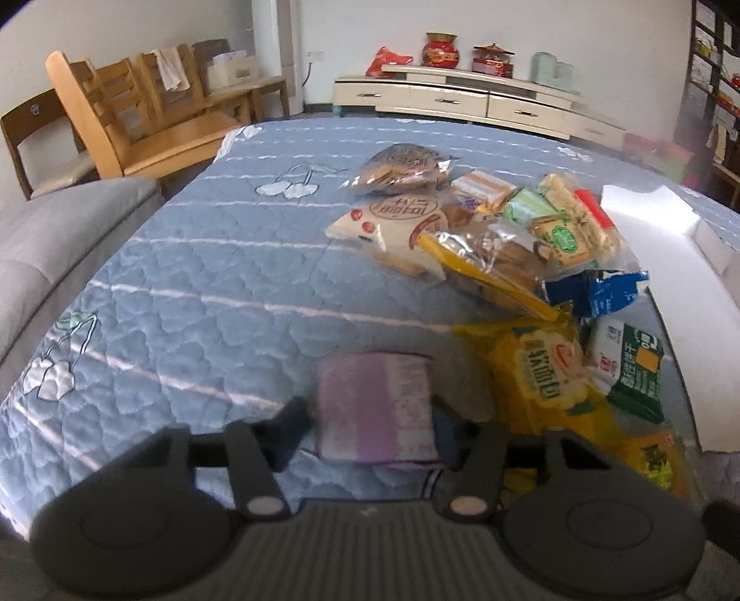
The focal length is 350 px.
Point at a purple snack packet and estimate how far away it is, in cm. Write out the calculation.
Position in the image: (377, 409)
Opposite edges: (373, 351), (378, 464)
Size in the image = √((378 − 373)² + (464 − 351)²) = 113 px
True size ≈ 4.4 cm
Distance = focal length × true size ÷ size in the image = 350 × 4.4 ÷ 113 = 13.6 cm
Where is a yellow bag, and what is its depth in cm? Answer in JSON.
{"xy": [541, 370], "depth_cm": 12.1}
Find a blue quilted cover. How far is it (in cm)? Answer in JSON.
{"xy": [208, 287], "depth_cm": 21.4}
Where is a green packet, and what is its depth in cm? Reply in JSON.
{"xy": [636, 370], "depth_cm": 13.8}
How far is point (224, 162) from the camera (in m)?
0.387
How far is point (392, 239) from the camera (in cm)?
19.5
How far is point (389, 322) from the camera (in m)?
0.190
